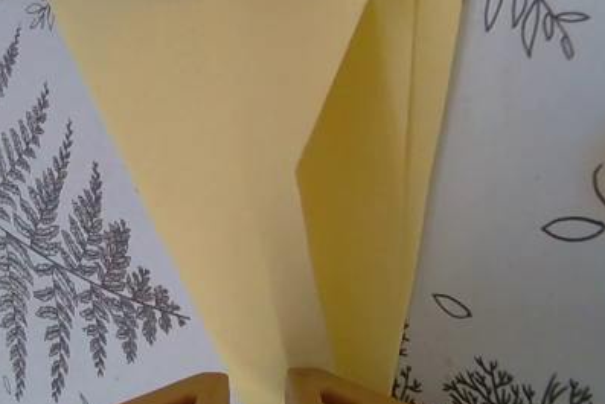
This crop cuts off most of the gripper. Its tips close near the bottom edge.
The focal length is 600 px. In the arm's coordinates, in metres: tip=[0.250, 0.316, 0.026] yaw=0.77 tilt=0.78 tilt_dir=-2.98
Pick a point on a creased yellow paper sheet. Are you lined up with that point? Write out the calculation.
Creased yellow paper sheet: at (208, 11)
Spot straight below the gripper: (296, 381)
Offset right in the image ≈ -0.018 m
Offset up in the image ≈ 0.065 m
Image right, in the arm's axes = (cos(yaw), sin(yaw)) = (cos(0.77), sin(0.77)) = (0.718, 0.696)
Image up, in the arm's axes = (-sin(yaw), cos(yaw)) = (-0.696, 0.718)
Move = offset right × image right + offset up × image up = -0.018 × (0.718, 0.696) + 0.065 × (-0.696, 0.718) = (-0.058, 0.034) m
Target = tip + move = (0.250, 0.316) + (-0.058, 0.034) = (0.192, 0.350) m
Length of the move = √((-0.058)² + 0.034²) = 0.067 m
Lined up (within 0.02 m)? 0.067 ≥ 0.02, so no
